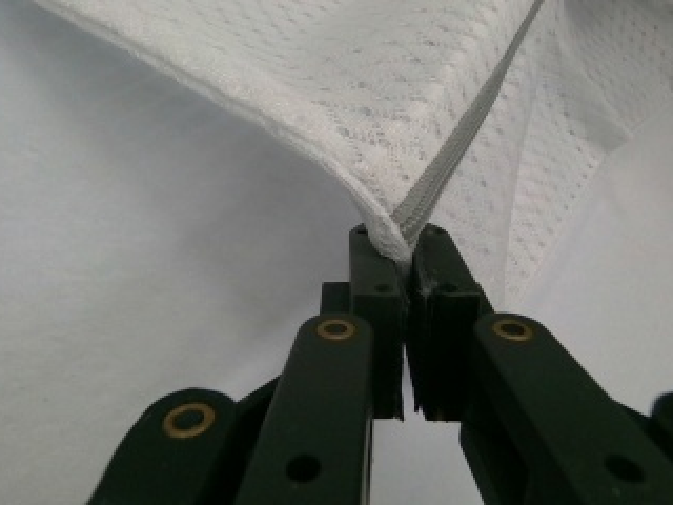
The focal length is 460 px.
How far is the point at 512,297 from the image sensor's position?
0.143 m

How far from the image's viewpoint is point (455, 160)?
0.126 m

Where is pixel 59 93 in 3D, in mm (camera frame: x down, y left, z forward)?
(-40, 69, 116)

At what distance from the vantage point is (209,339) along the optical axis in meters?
0.112

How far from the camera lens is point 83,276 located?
0.107m

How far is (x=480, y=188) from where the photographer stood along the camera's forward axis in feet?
0.485

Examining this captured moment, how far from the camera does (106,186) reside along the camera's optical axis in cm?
11.4

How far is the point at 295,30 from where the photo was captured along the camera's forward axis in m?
0.136

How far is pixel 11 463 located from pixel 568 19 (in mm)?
245

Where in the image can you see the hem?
[451,167]

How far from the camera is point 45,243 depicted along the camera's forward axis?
4.17 inches

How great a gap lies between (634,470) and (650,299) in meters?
0.154

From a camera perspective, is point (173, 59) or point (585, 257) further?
point (585, 257)

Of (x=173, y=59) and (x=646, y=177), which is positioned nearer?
(x=173, y=59)

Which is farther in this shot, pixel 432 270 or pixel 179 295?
pixel 179 295

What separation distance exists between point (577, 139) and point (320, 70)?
11.7cm

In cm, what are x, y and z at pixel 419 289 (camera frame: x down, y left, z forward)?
(0.7, -1.5, 8.0)

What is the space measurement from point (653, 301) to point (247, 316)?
0.508 ft
